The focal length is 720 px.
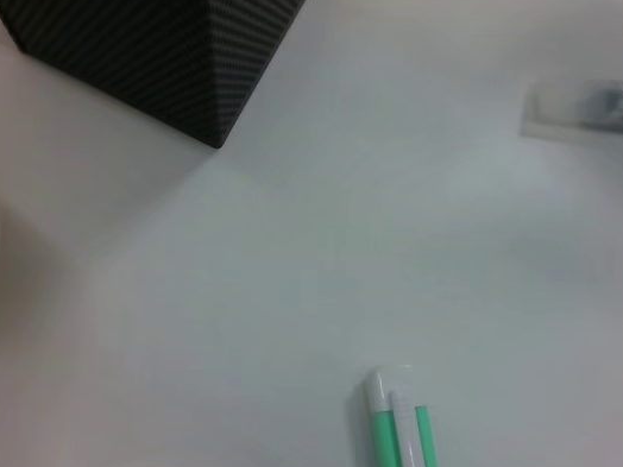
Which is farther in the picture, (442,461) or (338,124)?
(338,124)

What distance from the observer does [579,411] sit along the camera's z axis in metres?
0.211

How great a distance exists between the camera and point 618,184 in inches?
9.13

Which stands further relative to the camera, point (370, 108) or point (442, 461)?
point (370, 108)

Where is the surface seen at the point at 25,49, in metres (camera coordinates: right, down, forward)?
(-0.087, -0.056, 0.224)

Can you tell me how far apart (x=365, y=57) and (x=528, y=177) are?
65 mm

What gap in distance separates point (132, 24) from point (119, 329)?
0.085 metres

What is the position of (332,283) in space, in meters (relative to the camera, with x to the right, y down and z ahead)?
(0.006, 0.015, 0.216)

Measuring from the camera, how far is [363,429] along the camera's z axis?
204 mm

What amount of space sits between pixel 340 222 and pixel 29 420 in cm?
10.4

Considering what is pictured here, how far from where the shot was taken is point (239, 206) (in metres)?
0.220

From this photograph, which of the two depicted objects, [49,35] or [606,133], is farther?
[606,133]

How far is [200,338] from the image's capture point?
20.8cm

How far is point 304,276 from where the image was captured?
216 mm

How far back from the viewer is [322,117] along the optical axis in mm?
231

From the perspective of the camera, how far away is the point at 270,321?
0.211 metres

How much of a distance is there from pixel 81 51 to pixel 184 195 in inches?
1.94

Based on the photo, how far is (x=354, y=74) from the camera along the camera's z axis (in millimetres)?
236

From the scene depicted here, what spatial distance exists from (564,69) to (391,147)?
2.55 inches

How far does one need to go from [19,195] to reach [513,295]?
0.150 meters

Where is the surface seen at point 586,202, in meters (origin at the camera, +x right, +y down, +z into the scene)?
(0.086, -0.010, 0.229)
